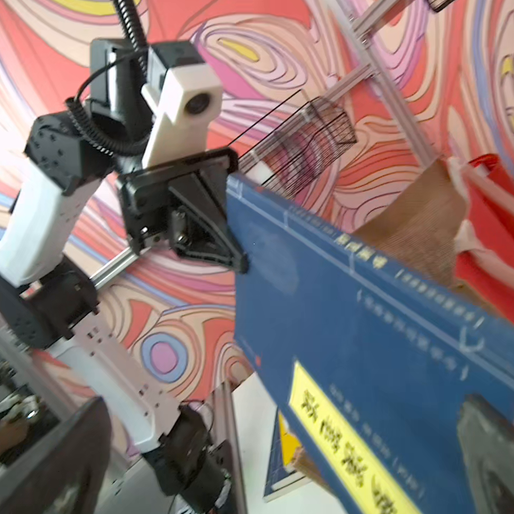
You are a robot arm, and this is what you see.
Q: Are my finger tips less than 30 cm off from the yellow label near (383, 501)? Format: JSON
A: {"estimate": true}
